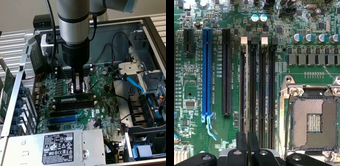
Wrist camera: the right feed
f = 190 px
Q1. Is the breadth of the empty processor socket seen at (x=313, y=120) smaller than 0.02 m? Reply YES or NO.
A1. NO.

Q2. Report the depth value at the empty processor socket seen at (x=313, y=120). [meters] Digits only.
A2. 0.203

